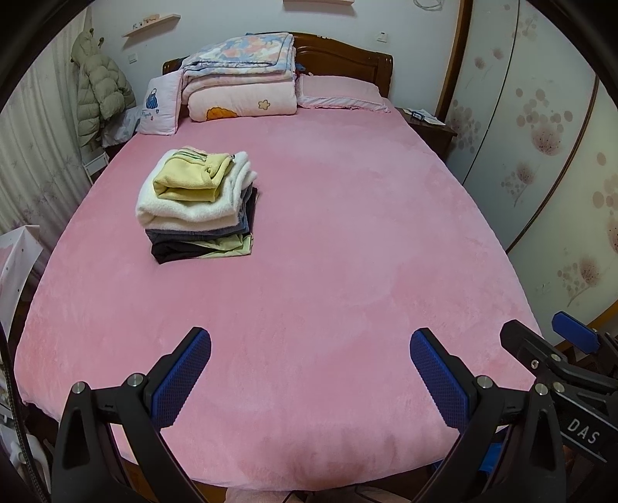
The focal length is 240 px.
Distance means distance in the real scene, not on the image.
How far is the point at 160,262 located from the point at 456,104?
2335 mm

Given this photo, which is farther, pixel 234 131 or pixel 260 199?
pixel 234 131

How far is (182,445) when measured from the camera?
28.4cm

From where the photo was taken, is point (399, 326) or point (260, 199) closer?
point (399, 326)

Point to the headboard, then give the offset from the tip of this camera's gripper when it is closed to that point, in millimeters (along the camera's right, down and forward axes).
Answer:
(348, 58), offset (295, -1519, 1119)

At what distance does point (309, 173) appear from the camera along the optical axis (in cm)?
79.3

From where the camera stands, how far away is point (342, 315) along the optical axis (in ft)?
1.558

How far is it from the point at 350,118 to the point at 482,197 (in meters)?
1.092

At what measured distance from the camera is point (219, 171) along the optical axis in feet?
1.574

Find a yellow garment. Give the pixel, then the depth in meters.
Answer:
(191, 178), 0.435 meters

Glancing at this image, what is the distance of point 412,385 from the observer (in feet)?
1.238

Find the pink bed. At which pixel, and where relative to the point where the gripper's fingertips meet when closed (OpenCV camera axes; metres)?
(328, 240), offset (0.054, -0.090, 0.476)

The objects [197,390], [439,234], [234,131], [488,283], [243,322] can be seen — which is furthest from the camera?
[234,131]

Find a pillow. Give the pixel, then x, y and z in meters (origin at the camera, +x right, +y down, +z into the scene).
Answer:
(340, 93), at (0.211, -1.088, 1.251)

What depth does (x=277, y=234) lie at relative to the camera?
2.006 feet

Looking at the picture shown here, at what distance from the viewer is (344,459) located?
294 mm

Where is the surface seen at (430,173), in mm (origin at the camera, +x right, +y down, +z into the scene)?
(522, -379, 873)

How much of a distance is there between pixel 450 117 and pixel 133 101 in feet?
9.007

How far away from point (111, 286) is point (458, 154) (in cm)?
230.9

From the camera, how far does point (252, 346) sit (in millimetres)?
421

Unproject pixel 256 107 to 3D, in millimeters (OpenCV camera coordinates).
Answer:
(-277, -832, 1073)
